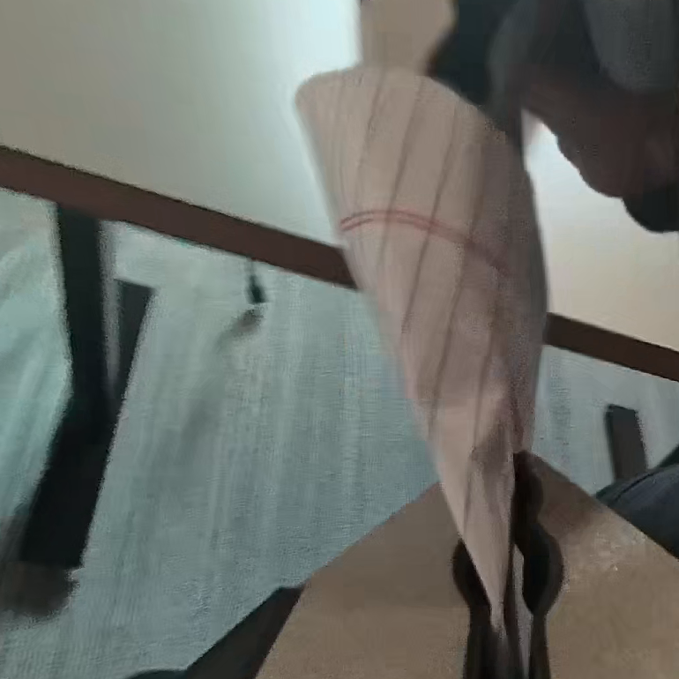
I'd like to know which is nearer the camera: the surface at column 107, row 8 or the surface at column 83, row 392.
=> surface at column 107, row 8
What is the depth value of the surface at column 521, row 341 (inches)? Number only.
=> 4.7
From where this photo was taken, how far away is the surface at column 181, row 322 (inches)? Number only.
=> 57.0
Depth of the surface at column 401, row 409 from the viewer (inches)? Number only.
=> 56.2
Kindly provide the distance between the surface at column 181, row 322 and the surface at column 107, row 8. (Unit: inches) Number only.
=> 34.1
